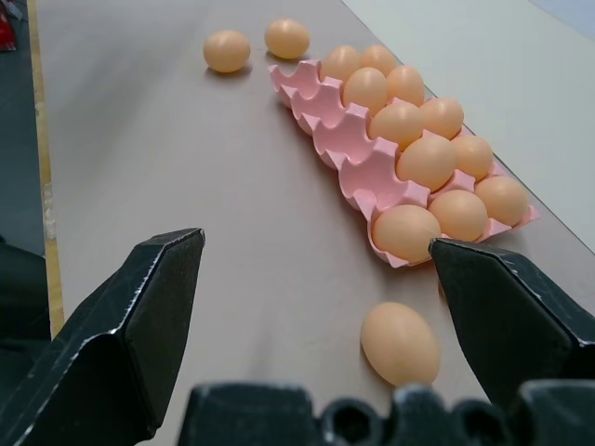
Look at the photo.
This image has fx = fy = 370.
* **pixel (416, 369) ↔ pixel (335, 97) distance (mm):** 231
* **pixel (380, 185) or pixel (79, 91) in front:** pixel (380, 185)
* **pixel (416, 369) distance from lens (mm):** 184
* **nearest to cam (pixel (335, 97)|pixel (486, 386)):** pixel (486, 386)
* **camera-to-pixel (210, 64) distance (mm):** 377
